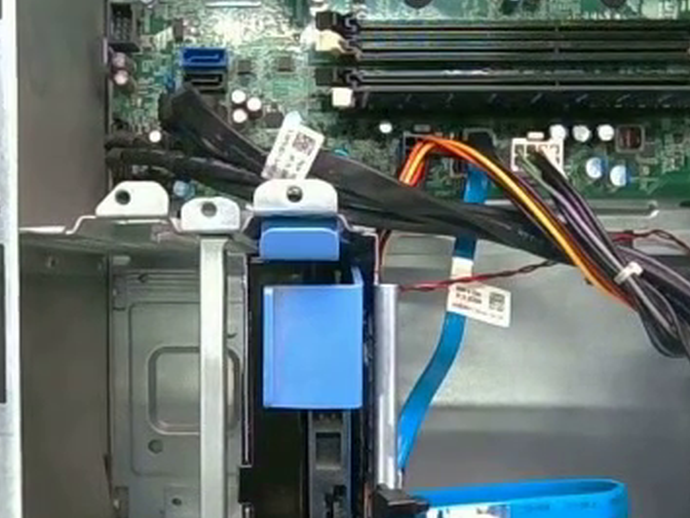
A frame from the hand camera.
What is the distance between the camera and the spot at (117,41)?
around 297 mm

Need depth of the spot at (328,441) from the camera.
around 169 mm

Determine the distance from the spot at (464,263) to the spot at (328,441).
around 116 mm

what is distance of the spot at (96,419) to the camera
around 289 mm

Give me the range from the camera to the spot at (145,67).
around 303 mm

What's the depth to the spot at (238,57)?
around 306 mm

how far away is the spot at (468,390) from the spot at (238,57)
around 165 mm

